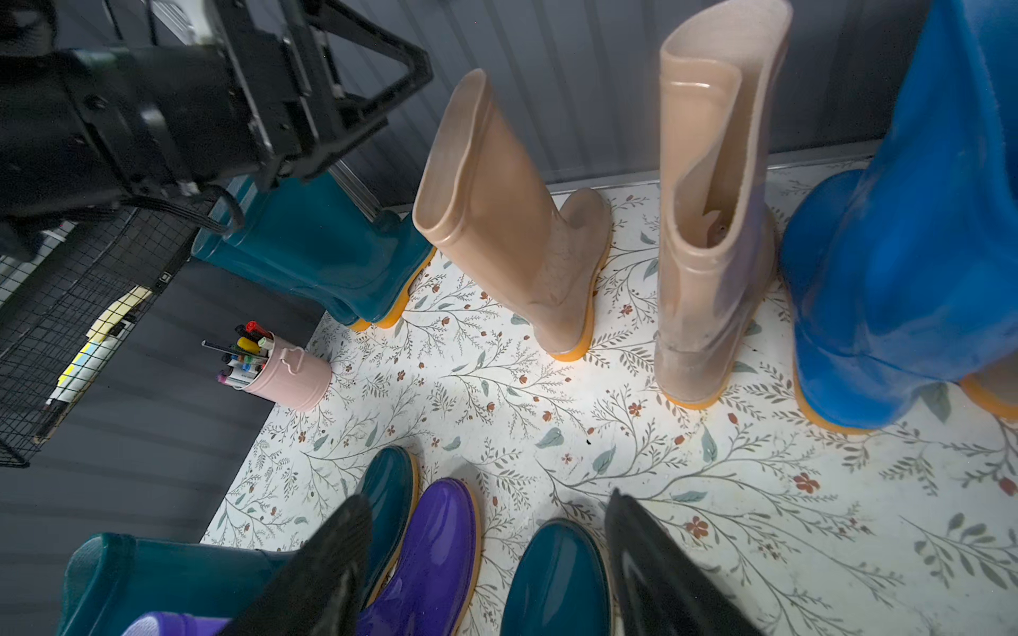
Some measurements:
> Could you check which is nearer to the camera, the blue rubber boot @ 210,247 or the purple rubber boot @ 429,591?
Closer: the purple rubber boot
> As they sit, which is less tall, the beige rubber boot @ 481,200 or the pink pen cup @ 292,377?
It's the pink pen cup.
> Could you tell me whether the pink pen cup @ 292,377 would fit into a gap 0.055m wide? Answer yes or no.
No.
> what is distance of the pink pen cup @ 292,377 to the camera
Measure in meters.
Depth: 0.574m.
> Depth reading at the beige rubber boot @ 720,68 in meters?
It's about 0.182m away.
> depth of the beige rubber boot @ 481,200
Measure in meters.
It's 0.258m away.
